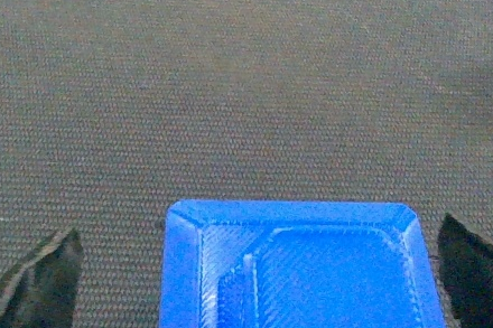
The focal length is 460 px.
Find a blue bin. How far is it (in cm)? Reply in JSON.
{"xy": [294, 300], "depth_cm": 7.1}
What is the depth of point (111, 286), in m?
0.14
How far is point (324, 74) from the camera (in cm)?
19.4
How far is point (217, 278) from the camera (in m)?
0.08
